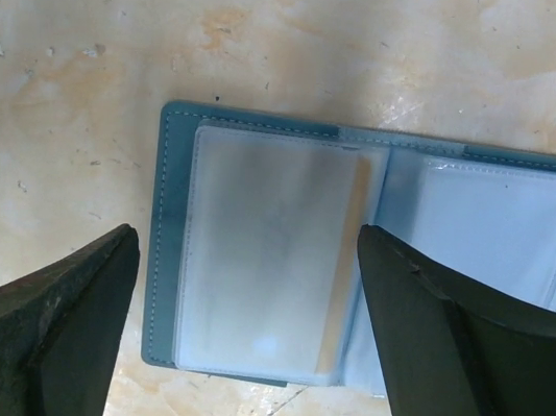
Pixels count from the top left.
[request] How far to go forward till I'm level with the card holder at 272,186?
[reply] The fingertips would come level with the card holder at 272,186 after a forward move of 0.013 m.
